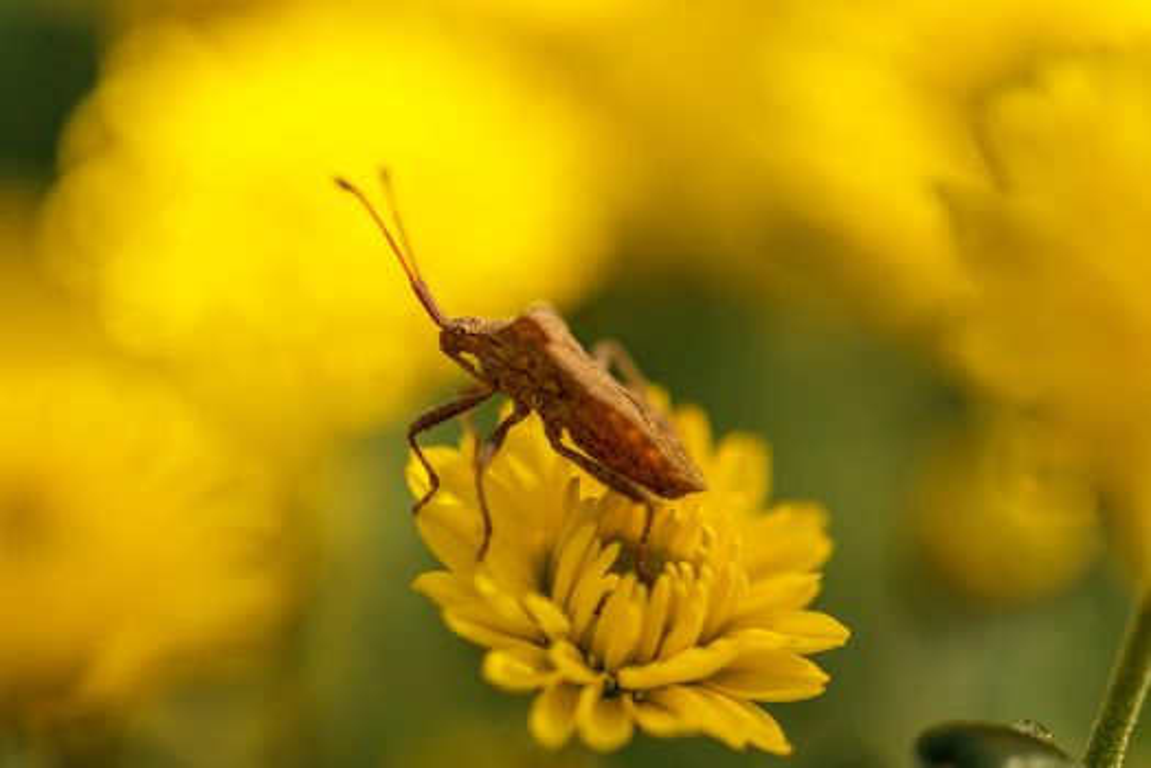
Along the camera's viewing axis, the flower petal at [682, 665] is 12.4cm out.
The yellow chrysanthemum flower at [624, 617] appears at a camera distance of 12.6cm.
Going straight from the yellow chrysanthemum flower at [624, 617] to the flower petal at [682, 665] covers 0.4cm.
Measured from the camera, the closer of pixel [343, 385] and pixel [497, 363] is pixel [497, 363].
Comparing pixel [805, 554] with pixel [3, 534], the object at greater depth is pixel [3, 534].
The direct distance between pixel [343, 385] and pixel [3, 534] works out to 2.9cm.
